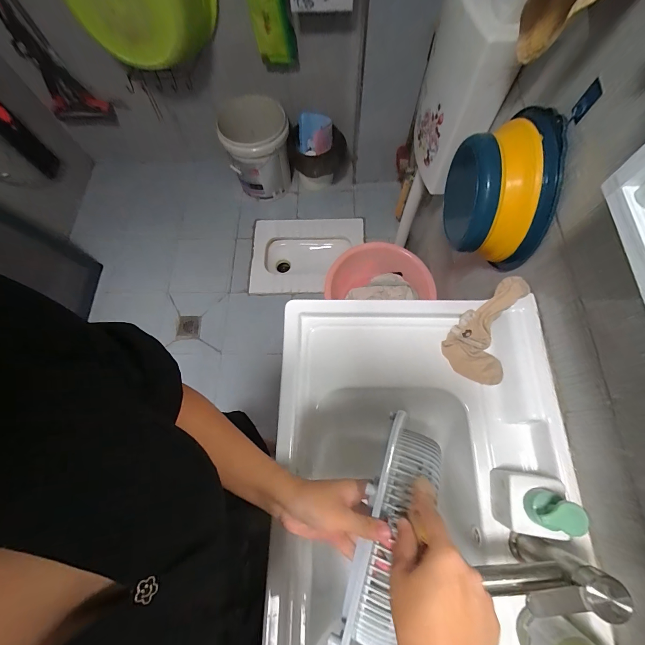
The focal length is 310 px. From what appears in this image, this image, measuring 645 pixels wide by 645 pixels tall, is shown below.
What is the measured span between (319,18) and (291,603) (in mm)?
1736

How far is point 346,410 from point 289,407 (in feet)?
0.36

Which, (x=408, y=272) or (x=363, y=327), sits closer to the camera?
(x=363, y=327)

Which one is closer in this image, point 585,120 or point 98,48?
point 585,120

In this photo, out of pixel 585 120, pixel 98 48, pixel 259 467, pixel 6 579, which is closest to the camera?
pixel 6 579

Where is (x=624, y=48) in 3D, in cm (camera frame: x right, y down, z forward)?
(38.3, -34.7, 39.6)

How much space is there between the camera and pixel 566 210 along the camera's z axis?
0.49 meters

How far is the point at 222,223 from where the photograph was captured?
1561mm

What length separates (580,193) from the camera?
464mm

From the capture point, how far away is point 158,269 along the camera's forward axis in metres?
1.53

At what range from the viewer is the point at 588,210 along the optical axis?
0.45 m

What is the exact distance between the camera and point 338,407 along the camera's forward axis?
0.59m

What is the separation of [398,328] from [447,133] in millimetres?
535

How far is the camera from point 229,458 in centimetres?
34.2

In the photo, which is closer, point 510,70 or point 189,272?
point 510,70

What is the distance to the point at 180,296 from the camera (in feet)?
4.86

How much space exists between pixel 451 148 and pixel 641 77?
45.3cm

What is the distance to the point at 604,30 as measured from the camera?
1.435ft

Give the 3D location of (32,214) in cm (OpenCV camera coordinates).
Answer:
(-129.1, -48.3, 139.1)

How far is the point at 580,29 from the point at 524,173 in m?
0.21

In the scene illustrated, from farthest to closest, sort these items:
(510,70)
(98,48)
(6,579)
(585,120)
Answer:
(98,48)
(510,70)
(585,120)
(6,579)

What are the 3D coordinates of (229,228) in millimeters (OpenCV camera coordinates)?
(-469, -471, 1570)

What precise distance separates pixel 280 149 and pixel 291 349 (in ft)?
3.71
